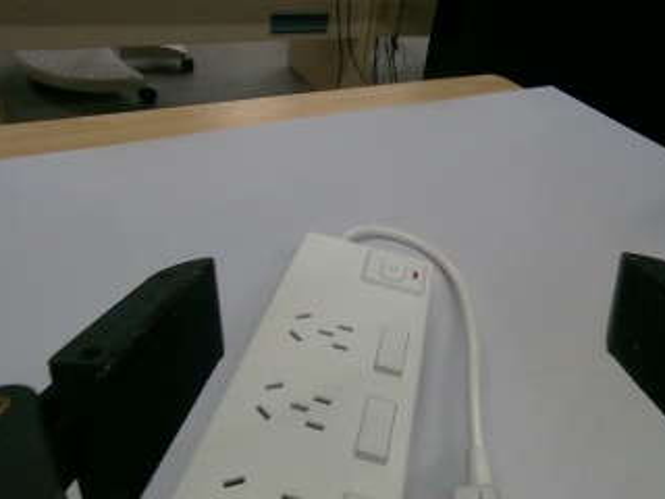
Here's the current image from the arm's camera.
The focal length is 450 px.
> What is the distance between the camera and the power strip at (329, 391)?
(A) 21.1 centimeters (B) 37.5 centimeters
(A)
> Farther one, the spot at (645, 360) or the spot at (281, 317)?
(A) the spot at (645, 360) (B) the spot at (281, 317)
(B)
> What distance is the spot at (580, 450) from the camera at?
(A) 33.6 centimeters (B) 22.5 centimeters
(B)
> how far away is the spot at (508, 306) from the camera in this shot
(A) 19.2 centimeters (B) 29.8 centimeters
(B)
